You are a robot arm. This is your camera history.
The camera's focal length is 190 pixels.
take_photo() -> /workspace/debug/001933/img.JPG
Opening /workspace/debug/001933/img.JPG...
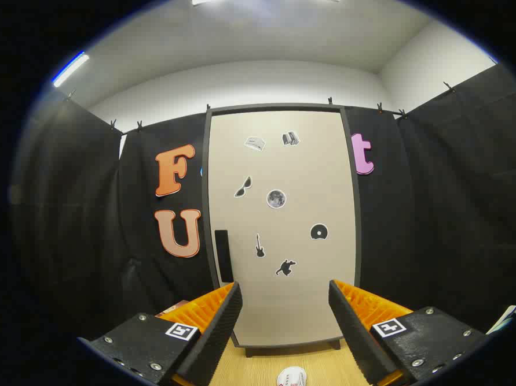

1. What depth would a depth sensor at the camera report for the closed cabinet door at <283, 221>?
0.41 m.
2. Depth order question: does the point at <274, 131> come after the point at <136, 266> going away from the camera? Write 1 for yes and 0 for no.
0
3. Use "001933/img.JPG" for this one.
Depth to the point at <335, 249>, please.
0.39 m.
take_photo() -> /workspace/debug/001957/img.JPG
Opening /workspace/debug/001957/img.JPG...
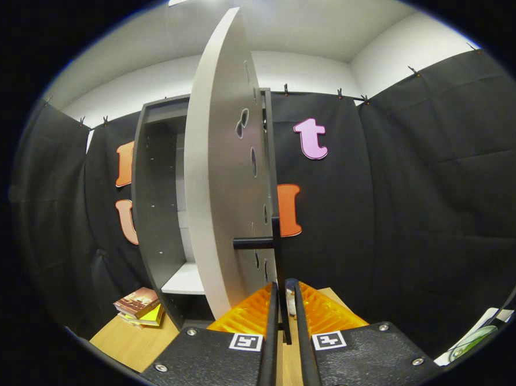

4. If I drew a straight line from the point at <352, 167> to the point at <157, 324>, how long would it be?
1.21 m.
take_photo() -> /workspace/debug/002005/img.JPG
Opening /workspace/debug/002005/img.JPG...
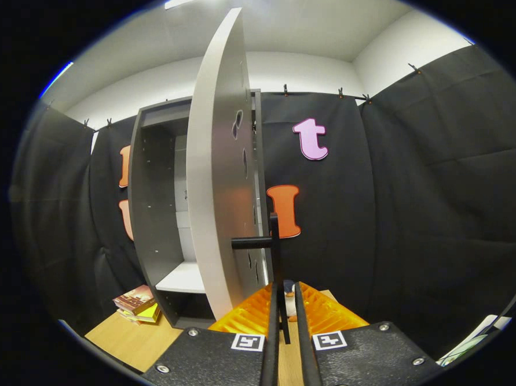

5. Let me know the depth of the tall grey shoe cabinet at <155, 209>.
0.53 m.
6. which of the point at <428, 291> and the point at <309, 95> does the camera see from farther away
The point at <309, 95>.
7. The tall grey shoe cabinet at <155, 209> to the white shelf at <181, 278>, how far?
0.25 m.
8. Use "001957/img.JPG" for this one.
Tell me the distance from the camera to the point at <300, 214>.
0.81 m.
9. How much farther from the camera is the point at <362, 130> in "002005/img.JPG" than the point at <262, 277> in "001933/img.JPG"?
0.43 m.
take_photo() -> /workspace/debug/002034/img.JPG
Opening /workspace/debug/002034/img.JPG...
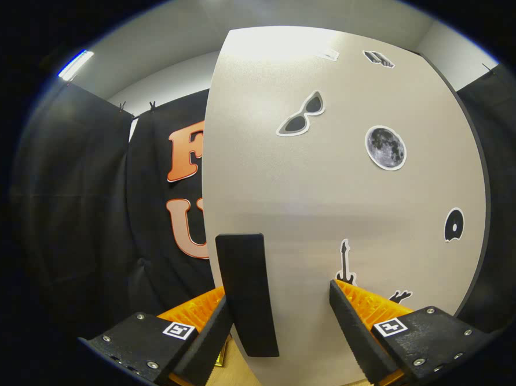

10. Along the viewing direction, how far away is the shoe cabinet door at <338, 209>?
0.13 m.
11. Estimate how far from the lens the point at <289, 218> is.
0.14 m.
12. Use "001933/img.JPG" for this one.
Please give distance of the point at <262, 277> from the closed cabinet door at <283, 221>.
0.16 m.
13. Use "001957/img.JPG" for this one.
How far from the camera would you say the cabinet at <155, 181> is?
0.52 m.
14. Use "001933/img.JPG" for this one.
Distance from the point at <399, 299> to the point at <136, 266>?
1.63 m.
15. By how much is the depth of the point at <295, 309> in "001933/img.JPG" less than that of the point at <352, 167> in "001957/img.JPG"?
0.45 m.
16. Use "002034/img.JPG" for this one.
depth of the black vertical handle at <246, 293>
0.11 m.
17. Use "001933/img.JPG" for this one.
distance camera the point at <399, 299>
0.70 m.
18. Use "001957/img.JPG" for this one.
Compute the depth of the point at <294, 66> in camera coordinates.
1.04 m.
